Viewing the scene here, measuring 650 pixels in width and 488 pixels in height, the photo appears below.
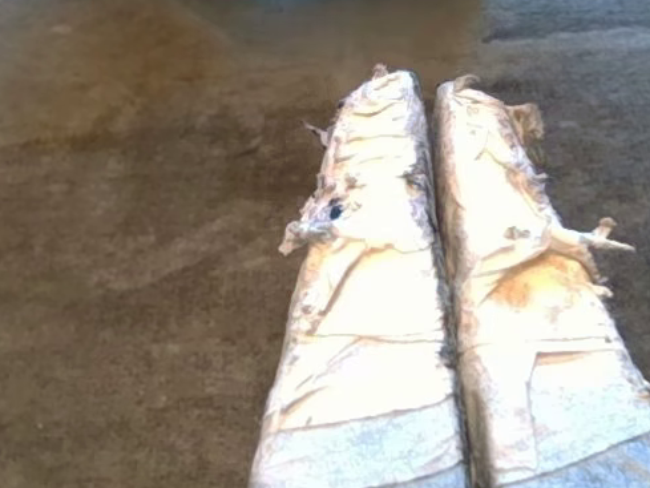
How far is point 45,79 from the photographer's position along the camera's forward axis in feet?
3.614

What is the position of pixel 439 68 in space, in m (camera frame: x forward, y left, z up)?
(1.035, -0.140, 0.217)

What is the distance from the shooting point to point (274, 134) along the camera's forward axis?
3.303ft

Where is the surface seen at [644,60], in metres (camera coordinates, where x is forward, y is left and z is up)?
(1.023, -0.393, 0.226)

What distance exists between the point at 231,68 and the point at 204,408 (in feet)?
1.523

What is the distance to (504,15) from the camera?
3.600ft

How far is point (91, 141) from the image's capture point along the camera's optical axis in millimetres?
1028

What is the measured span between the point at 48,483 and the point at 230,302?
232mm

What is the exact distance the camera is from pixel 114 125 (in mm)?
1040

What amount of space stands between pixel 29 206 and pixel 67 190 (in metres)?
0.044

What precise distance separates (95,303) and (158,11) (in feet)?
1.544

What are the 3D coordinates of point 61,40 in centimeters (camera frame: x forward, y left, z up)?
(114.8, 36.0, 27.7)

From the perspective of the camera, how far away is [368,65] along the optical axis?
1041mm

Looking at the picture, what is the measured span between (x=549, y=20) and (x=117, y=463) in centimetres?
74.1

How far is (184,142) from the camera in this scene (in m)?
1.014

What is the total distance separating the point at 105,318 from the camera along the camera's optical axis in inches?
34.58

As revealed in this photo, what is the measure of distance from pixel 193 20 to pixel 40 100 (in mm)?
228

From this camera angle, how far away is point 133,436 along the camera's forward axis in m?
0.803
